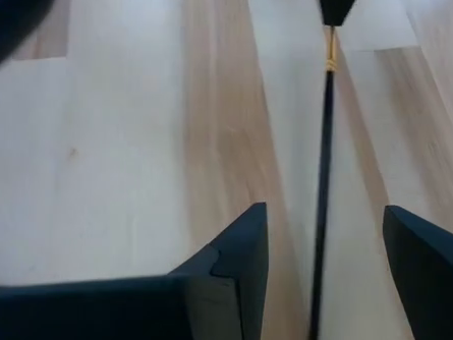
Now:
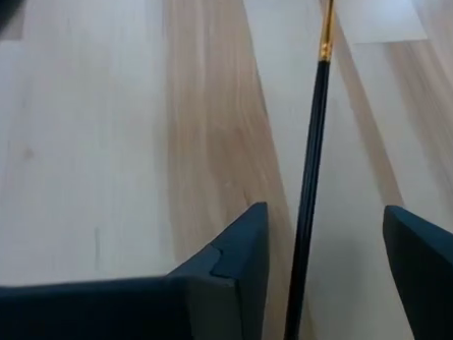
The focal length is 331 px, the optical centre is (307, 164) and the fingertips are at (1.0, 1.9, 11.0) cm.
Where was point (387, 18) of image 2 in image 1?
[381, 27]
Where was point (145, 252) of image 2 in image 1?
[167, 246]
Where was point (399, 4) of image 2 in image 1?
[393, 13]
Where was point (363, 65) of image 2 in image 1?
[356, 71]
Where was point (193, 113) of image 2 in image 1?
[206, 117]
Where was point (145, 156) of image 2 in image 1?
[167, 158]
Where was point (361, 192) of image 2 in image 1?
[349, 188]
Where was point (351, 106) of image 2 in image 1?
[343, 108]
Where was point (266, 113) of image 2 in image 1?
[267, 116]
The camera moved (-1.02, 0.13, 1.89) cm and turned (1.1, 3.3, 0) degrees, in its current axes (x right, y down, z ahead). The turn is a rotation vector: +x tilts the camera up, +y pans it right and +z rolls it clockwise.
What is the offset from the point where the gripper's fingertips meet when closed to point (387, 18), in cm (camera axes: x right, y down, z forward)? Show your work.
Same point in image 1: (381, 27)
Lens distortion: small
Corrected for the turn = (381, 27) rotated by (-1.1, -3.3, 0) degrees = (361, 36)
Disparity in x = 361 - 387 = -26 px
Pixels from centre = 361 - 307 = 54 px
Depth = (focal length · move right - pixels from centre · move ahead) / disparity = (331 · (-1.02) - 54 · 1.89) / (-26) = (-337.62 - 102.06) / (-26) = -439.68 / (-26) = 16.9 cm
Right of the camera = (x - centre x) · depth / focal length = (387 - 307) · 16.9 / 331 = 4.1 cm
Down from the camera = (y - centre y) · depth / focal length = (18 - 164) · 16.9 / 331 = -7.5 cm
From the fingertips = (right, down, depth) - fingertips = (4.1, -7.5, 16.9) - (1.0, 1.9, 11.0) = (3.1, -9.4, 5.9) cm
Would the fingertips close on that exact spot? no
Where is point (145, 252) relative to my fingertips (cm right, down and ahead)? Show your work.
Same point in image 1: (167, 246)
Lens distortion: small
Corrected for the turn = (167, 246) rotated by (-1.1, -3.3, 0) degrees = (143, 255)
Disparity in y = 255 - 252 = 3 px, too small to triangulate
Estimated depth ≈ 10.4 cm
Right of the camera = (x - centre x) · depth / focal length = (145 - 307) · 10.4 / 331 = -5.1 cm
Down from the camera = (y - centre y) · depth / focal length = (252 - 164) · 10.4 / 331 = 2.8 cm
From the fingertips = (right, down, depth) - fingertips = (-5.1, 2.8, 10.4) - (1.0, 1.9, 11.0) = (-6.1, 0.9, -0.6) cm
Would the fingertips close on that exact spot? no
